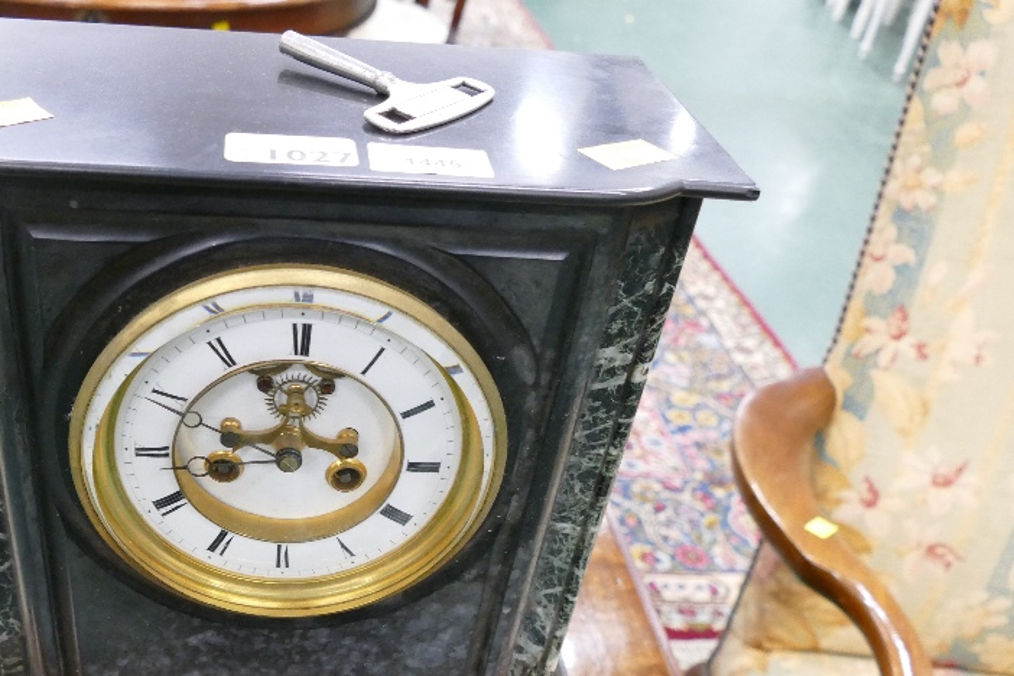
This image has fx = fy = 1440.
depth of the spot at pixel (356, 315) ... 407mm
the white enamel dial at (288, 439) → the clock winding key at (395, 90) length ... 109mm
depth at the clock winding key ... 428mm
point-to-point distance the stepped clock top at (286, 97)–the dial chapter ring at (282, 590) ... 155mm
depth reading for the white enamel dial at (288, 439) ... 437mm
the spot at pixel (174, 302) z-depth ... 401mm
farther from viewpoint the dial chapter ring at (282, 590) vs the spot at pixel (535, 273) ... the dial chapter ring at (282, 590)
